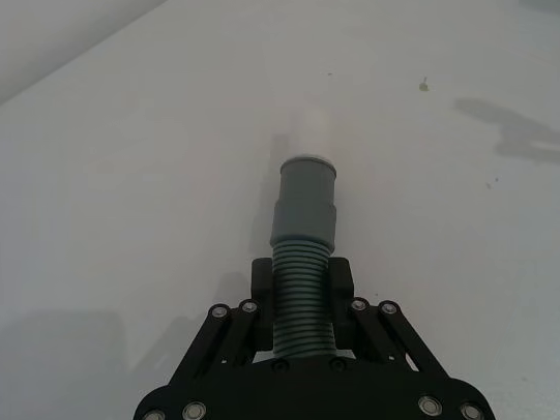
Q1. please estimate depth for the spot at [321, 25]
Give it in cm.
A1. 25.3 cm.

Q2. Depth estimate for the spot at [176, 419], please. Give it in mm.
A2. 89 mm.

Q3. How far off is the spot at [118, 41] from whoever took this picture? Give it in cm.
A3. 26.5 cm.

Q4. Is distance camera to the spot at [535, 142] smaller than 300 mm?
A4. Yes.

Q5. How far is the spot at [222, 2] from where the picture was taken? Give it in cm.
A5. 27.2 cm.

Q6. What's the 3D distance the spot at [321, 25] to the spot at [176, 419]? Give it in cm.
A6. 23.4 cm.

